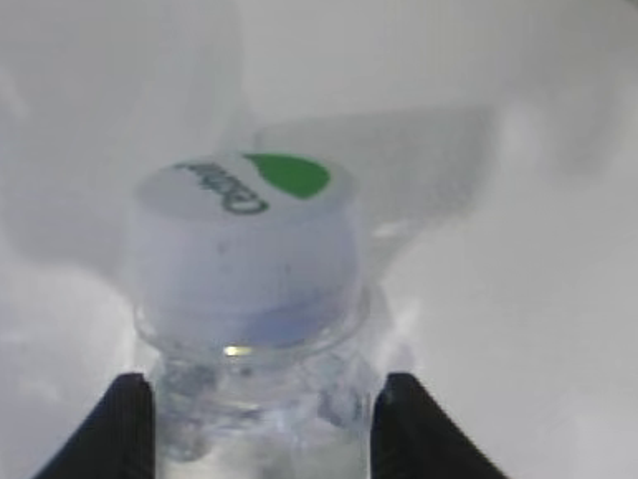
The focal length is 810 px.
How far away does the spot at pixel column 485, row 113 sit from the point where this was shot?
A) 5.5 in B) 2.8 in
A) 5.5 in
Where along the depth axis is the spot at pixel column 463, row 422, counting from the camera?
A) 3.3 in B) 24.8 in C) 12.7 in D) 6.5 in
D) 6.5 in
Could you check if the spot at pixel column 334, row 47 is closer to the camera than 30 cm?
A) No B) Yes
B) Yes
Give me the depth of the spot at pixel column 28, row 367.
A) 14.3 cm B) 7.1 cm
A) 14.3 cm
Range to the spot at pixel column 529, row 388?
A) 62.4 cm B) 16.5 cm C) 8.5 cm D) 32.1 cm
B) 16.5 cm
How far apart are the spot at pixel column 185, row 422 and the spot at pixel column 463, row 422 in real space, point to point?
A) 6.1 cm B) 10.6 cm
A) 6.1 cm
